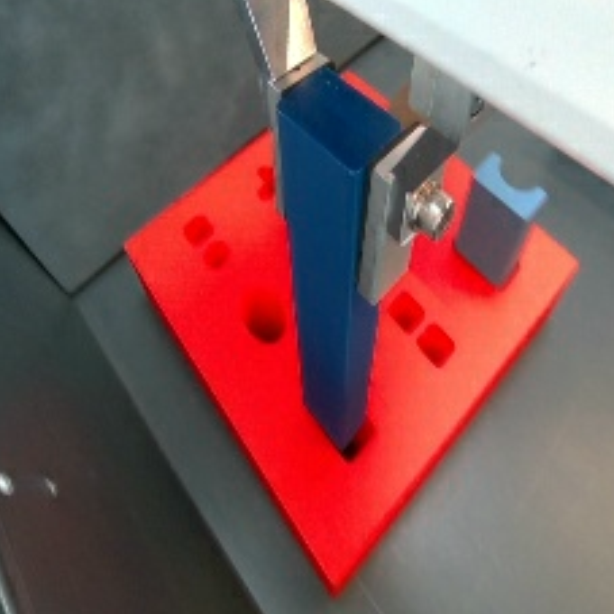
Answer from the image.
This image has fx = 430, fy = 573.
(1) Can you tell if the point at (293, 163) is closer to the camera than the point at (223, 574)?
Solution: yes
(2) Camera-to-point at (474, 169) range?
Solution: 39.9 cm
(3) Say the depth of the point at (98, 415).
Solution: 25.6 cm
(4) Of the point at (193, 150) and the point at (336, 369), which is a longer way from the camera?
Solution: the point at (193, 150)
(5) What's the camera depth reading for the point at (147, 325)?
Solution: 34.2 cm
